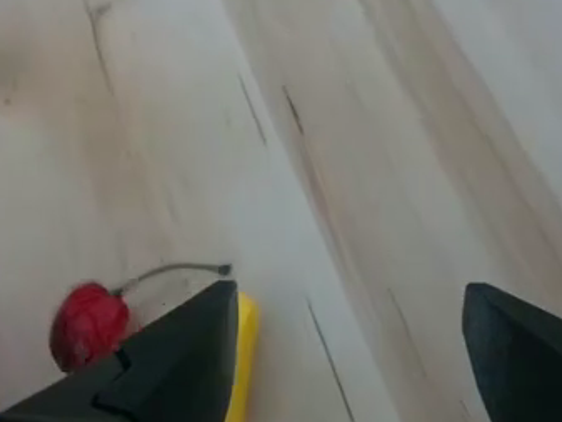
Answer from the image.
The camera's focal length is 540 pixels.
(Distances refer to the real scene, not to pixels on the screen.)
The direct distance between the point at (x=367, y=37) and the point at (x=379, y=59) works out to 0.009 m.
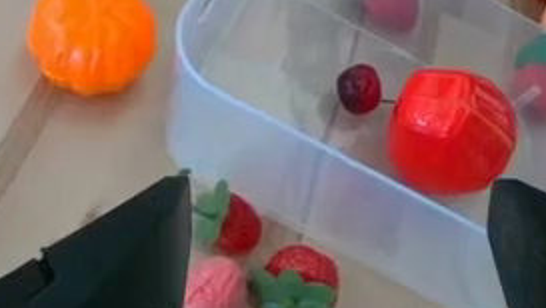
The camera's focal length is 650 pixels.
The direct distance between the point at (x=329, y=219) and the point at (x=179, y=257) works out to 0.178 m.
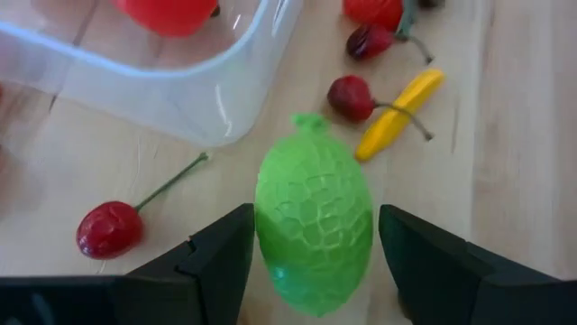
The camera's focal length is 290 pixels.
The direct distance between the point at (x=325, y=289) and the point at (x=449, y=214) works out to 0.089 m.
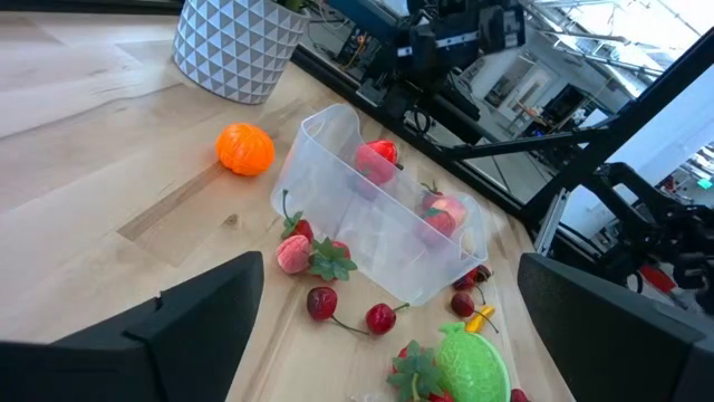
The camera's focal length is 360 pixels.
The direct distance between the point at (x=269, y=239) and the point at (x=79, y=193) works out to 0.115 m.
